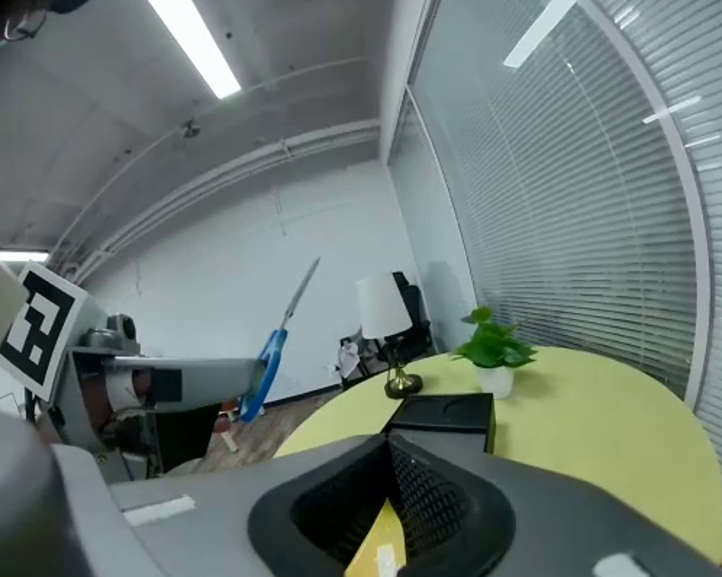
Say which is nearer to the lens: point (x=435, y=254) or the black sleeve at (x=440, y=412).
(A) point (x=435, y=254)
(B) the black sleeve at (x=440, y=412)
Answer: B
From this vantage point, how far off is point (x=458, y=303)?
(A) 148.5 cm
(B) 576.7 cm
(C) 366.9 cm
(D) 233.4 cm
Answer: A
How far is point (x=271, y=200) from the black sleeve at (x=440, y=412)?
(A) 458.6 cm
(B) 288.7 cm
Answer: B
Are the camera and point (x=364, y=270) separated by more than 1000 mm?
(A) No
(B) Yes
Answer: B
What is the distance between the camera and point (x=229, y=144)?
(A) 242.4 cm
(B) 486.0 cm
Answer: A
